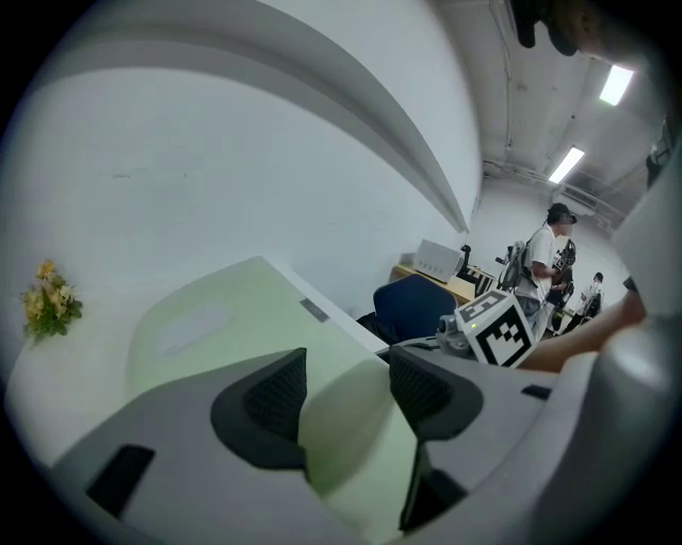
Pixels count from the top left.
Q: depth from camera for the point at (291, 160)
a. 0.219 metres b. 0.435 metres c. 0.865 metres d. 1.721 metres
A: b
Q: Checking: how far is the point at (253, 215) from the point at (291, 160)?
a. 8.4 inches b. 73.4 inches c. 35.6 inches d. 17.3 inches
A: a
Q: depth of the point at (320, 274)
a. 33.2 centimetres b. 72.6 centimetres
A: b
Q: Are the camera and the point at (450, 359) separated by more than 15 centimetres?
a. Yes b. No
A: b
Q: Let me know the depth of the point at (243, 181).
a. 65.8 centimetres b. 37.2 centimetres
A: b
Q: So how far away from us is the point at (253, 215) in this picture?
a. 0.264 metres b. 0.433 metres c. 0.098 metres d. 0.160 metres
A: b
